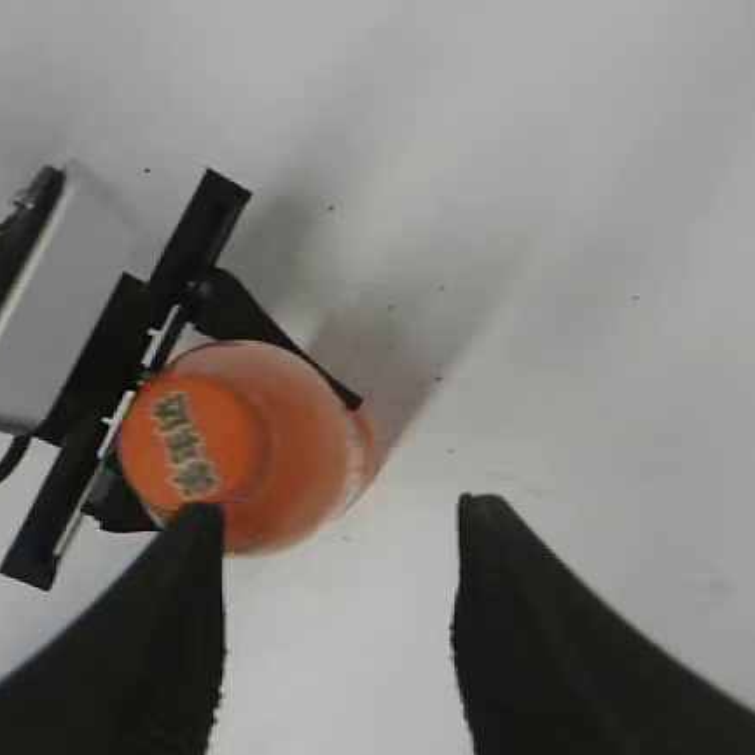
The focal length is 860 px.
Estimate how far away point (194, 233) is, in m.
0.310
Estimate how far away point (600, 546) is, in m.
0.399
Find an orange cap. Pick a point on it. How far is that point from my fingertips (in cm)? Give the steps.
Where the fingertips would meet: pixel (341, 567), depth ≈ 12.1 cm
Orange cap: pixel (193, 441), depth ≈ 17.3 cm
Ahead = object depth - fingertip depth = 17.3 - 12.1 = 5.2 cm
Right of the fingertips ≈ -3.1 cm
Down from the fingertips ≈ -1.5 cm
Straight-line distance = sqrt(ahead^2 + right^2 + down^2) = sqrt(5.2^2 + (-3.1)^2 + (-1.5)^2) = 6.2 cm
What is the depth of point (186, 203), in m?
0.436
